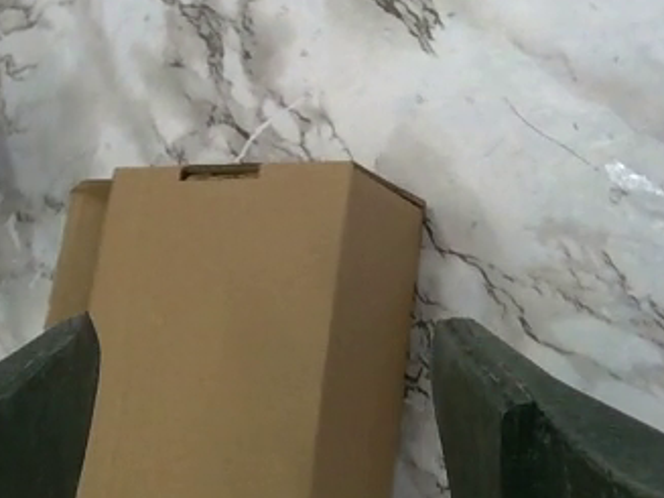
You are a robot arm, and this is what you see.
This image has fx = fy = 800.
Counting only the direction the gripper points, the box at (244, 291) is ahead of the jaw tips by 4.8 centimeters.
